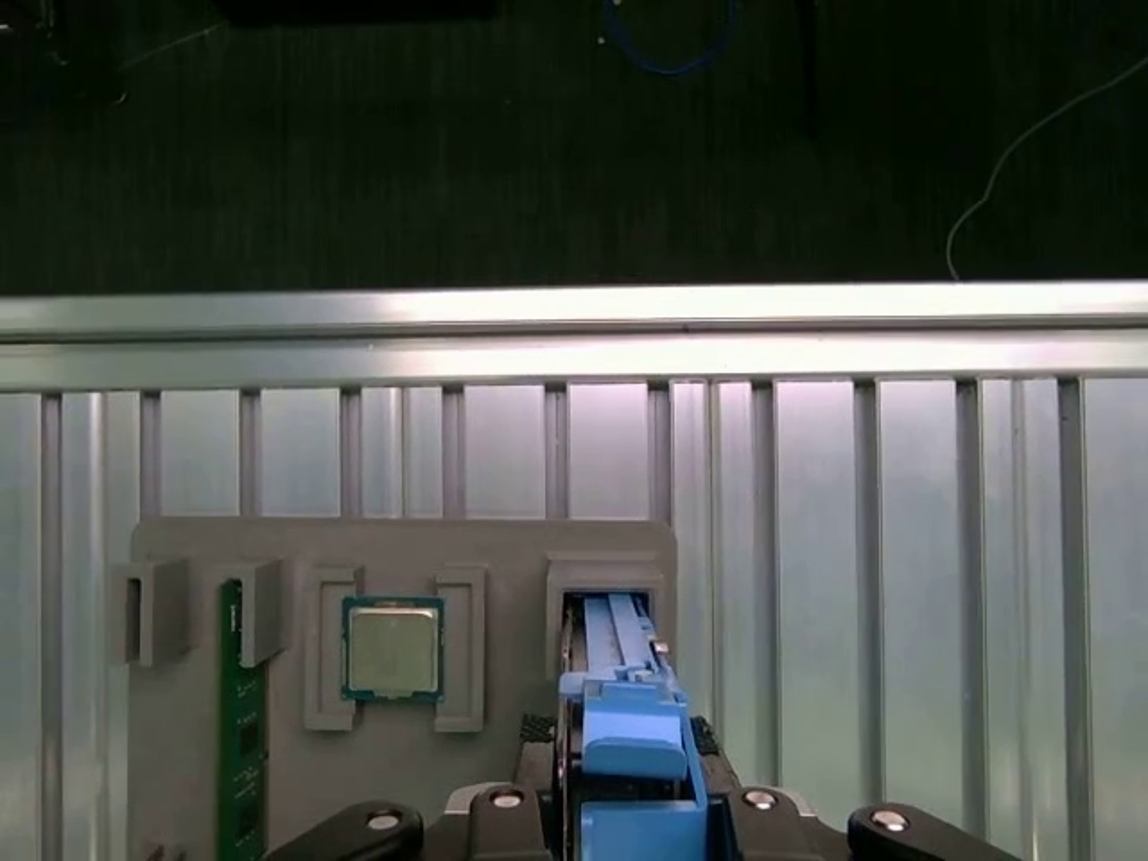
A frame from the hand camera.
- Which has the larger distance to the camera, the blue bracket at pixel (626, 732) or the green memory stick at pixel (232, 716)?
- Looks like the green memory stick.
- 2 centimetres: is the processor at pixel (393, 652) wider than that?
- yes
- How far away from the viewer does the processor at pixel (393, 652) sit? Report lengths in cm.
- It's about 25.2 centimetres away.
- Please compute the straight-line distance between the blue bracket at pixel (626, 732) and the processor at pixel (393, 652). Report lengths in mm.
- Close to 156 millimetres.
